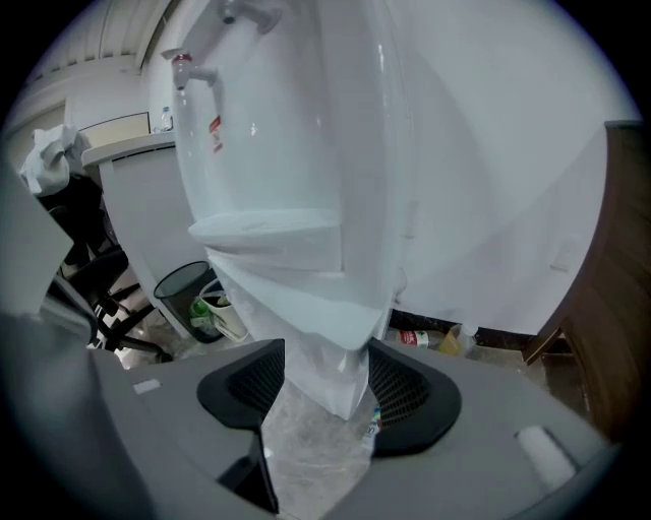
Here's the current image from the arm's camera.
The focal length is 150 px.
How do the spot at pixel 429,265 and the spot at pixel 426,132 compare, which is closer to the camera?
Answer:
The spot at pixel 426,132
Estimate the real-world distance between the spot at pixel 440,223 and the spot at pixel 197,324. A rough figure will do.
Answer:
809 mm
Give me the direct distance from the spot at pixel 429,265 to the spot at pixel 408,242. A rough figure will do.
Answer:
75 mm
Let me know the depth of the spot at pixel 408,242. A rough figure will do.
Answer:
308 mm
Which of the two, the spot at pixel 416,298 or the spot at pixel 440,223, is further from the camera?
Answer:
The spot at pixel 416,298
